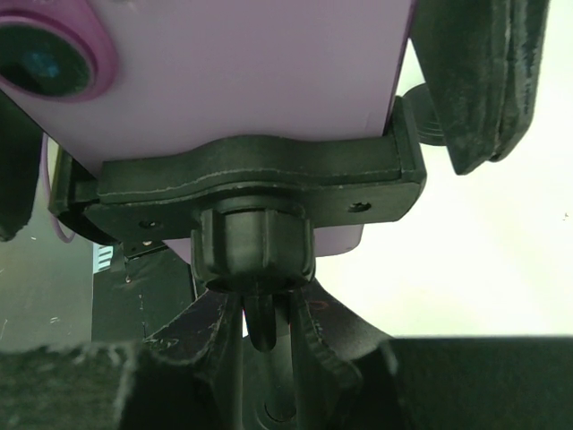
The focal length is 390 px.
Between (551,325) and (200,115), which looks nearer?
(200,115)

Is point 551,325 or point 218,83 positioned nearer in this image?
point 218,83

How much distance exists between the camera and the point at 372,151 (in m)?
0.091

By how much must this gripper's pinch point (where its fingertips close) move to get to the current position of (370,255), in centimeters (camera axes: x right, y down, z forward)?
(10.2, 2.7, 29.4)

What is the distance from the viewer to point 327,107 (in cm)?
8.3

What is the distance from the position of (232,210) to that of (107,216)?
3.4cm

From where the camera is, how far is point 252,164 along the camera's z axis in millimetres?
85

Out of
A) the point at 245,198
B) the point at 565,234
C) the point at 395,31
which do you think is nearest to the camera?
the point at 395,31

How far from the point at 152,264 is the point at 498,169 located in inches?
17.38

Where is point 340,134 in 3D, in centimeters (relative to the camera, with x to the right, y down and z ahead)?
(1.2, -1.9, 9.1)

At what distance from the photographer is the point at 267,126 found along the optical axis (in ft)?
0.283

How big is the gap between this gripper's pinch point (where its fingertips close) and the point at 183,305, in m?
0.319

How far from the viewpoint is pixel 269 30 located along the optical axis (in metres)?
0.065

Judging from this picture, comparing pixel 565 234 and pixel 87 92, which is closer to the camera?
pixel 87 92

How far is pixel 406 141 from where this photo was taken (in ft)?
0.298

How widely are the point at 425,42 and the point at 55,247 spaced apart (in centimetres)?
57.0

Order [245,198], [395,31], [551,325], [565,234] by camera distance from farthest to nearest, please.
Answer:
[565,234], [551,325], [245,198], [395,31]

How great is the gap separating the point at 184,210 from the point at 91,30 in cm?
4.3

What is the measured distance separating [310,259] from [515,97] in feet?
0.175

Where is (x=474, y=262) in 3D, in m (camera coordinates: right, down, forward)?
(0.201, 0.051, 0.422)

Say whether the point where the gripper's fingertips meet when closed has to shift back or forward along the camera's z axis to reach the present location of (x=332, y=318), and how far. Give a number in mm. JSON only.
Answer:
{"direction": "back", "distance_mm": 62}

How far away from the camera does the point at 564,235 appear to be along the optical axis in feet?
1.394

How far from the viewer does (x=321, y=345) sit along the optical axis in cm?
7.0

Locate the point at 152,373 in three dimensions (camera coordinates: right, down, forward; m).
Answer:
(-0.012, 0.015, 0.035)

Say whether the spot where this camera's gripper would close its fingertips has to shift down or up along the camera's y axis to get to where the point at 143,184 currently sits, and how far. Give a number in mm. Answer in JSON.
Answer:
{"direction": "up", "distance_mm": 26}

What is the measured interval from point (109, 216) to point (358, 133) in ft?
0.212

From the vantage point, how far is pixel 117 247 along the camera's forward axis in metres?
0.496
